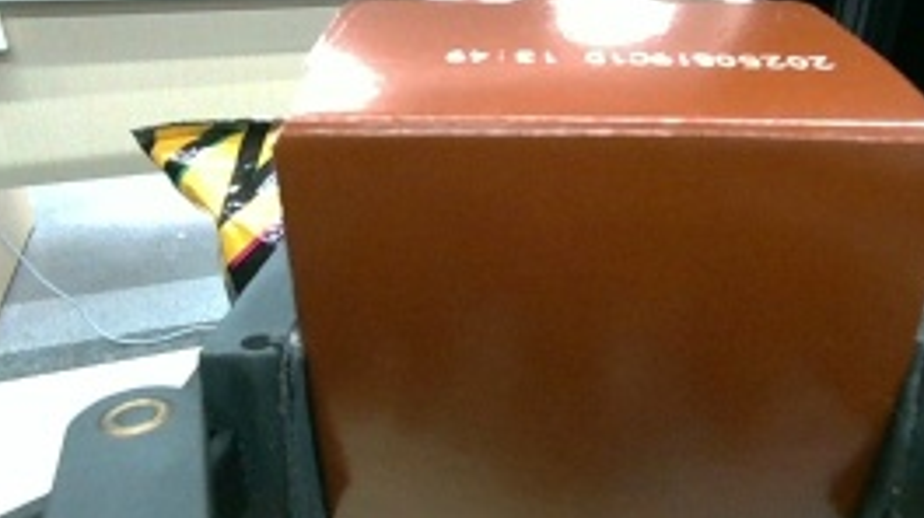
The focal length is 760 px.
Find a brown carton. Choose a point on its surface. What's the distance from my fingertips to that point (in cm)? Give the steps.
Where the fingertips would meet: pixel (568, 268), depth ≈ 11.4 cm
Brown carton: pixel (603, 323), depth ≈ 6.9 cm
Ahead = object depth - fingertip depth = 6.9 - 11.4 = -4.5 cm
Right of the fingertips ≈ -0.1 cm
Down from the fingertips ≈ 0.2 cm
Total distance = sqrt(ahead^2 + right^2 + down^2) = sqrt((-4.5)^2 + (-0.1)^2 + 0.2^2) = 4.5 cm
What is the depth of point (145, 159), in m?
1.505
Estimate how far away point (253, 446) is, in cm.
7.6
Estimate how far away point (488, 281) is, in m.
0.067
